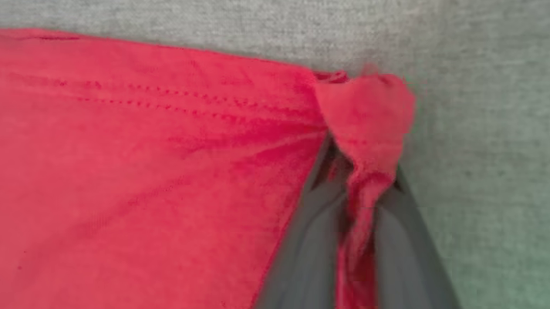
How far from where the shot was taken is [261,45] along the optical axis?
4.68 inches

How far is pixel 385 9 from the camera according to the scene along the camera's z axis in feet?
0.32

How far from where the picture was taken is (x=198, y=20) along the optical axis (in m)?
0.13

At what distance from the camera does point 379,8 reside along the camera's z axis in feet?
0.33

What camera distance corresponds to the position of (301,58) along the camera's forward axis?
0.372ft

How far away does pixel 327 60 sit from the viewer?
110mm
